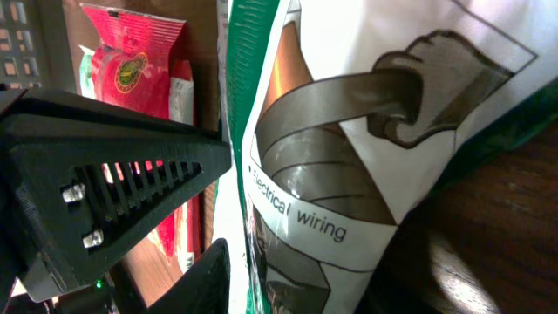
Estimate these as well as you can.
the depth at the spot at pixel [358, 243]? Answer in a sentence.
Answer: The camera sees the spot at pixel [358, 243] at a depth of 6.1 centimeters.
Please identify which of the spot at pixel [133, 227] and the spot at pixel [37, 127] is nearest the camera. Answer in a sentence.
Answer: Of the spot at pixel [133, 227] and the spot at pixel [37, 127], the one in front from the camera's view is the spot at pixel [37, 127].
Depth to the spot at pixel [398, 278], please. Answer in a sentence.
Answer: Measured from the camera, the spot at pixel [398, 278] is 8.3 centimeters away.
